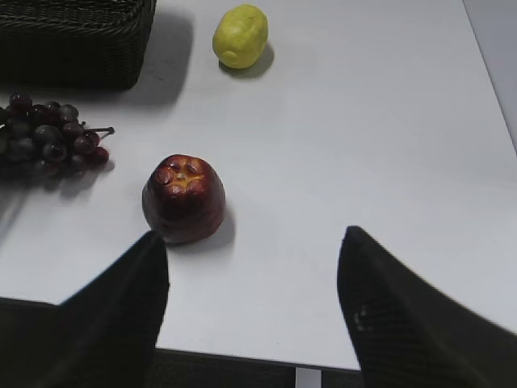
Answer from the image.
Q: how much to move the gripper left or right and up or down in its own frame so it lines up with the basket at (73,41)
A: Left 18.6cm, then up 3.1cm
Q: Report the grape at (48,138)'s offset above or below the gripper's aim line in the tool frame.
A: Down 5.0cm
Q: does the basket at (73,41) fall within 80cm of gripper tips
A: Yep
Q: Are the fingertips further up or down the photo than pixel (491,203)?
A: Down
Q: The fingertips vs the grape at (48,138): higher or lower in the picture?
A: Lower
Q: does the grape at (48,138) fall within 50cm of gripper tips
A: Yep
